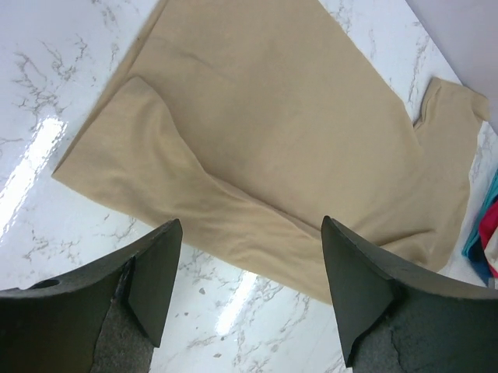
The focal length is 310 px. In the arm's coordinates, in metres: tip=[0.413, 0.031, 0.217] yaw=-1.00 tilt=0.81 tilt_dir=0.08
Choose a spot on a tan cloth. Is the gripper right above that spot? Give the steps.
Tan cloth: pixel (246, 99)
Where the gripper would land: (166, 174)
Offset right in the picture ≈ 0.093 m
Offset up in the picture ≈ 0.083 m
Picture right, in the arm's axes = (cos(yaw), sin(yaw)) = (cos(-1.00), sin(-1.00)) = (0.540, -0.841)
Picture up, in the arm's axes = (-sin(yaw), cos(yaw)) = (0.841, 0.540)
Move = offset right * picture right + offset up * picture up = 0.093 * (0.540, -0.841) + 0.083 * (0.841, 0.540) = (0.120, -0.033) m
Goal = tip + move = (0.413, 0.031) + (0.120, -0.033) = (0.533, -0.002) m
Length of the move = sqrt(0.120^2 + (-0.033)^2) = 0.124 m
Lined up (within 0.02 m)? 0.124 >= 0.02, so no
